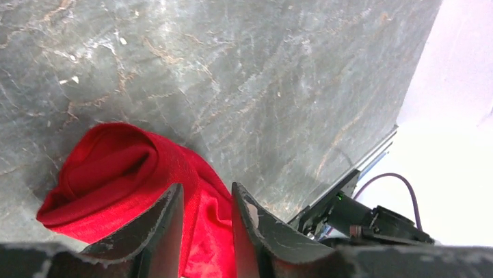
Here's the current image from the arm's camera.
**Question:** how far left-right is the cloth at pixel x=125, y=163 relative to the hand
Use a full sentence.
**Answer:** To be in line with the cloth, the fingertips should slide 4.1 centimetres to the left.

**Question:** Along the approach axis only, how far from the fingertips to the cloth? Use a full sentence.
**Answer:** Projected onto the approach axis, the distance from the fingertips to the cloth comes to 1.1 centimetres.

